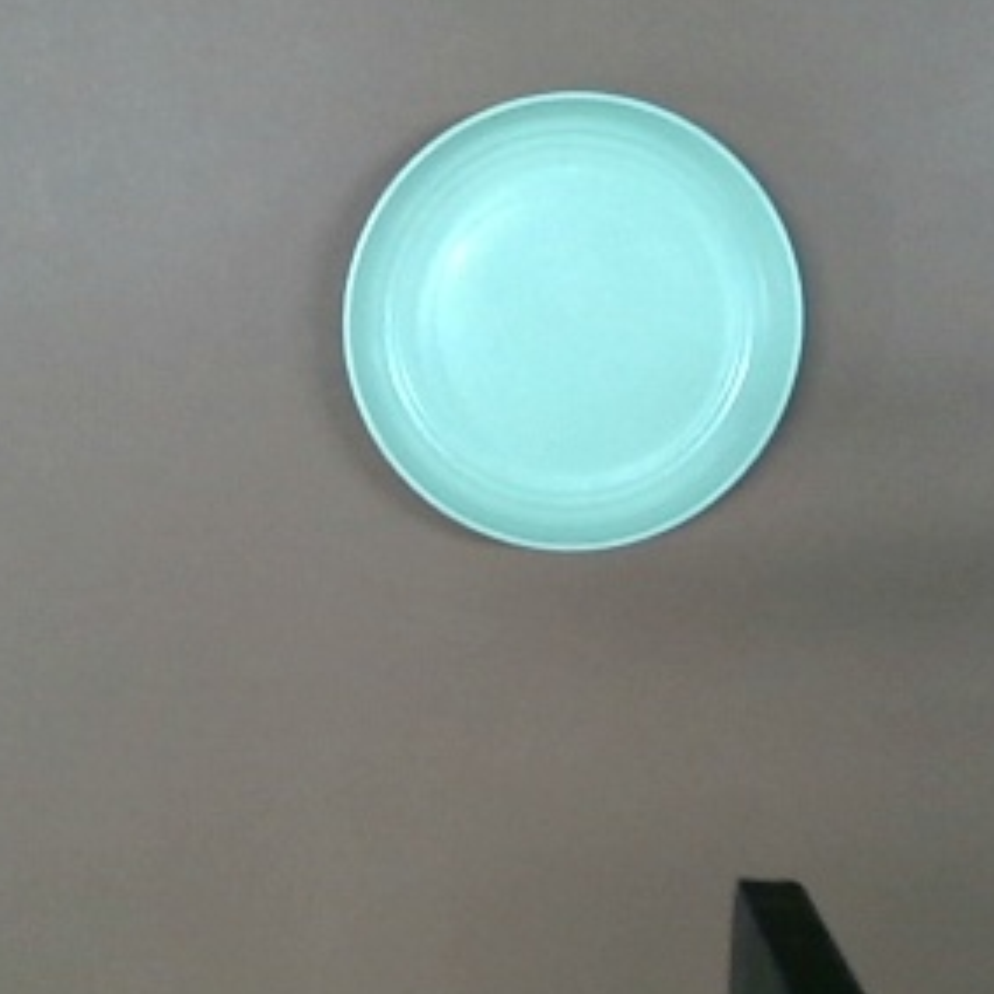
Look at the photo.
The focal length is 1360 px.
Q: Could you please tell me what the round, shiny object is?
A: A mint green plate
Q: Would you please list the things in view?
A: A turquoise plate, a plain greyish-brown surface, and a black gripper finger
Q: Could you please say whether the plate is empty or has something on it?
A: The plate is empty.
